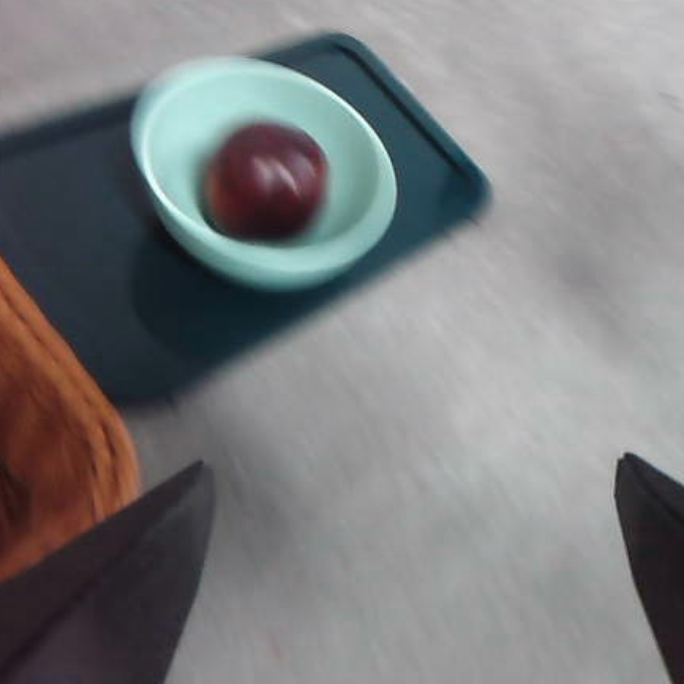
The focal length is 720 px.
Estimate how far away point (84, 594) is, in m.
0.083
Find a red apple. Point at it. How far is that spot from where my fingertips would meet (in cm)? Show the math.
Where the fingertips would meet: pixel (423, 478), depth ~ 12.3 cm
Red apple: pixel (264, 190), depth ~ 34.4 cm
Forward = object depth - fingertip depth = 34.4 - 12.3 = 22.1 cm
Right of the fingertips ~ -7.5 cm
Down from the fingertips ~ -8.5 cm
Total distance = sqrt(forward**2 + right**2 + down**2) = sqrt(22.1**2 + (-7.5)**2 + (-8.5)**2) = 24.8 cm
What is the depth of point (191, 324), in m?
0.349
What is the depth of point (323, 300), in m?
0.381
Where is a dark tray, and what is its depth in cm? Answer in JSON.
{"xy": [52, 190], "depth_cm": 36.0}
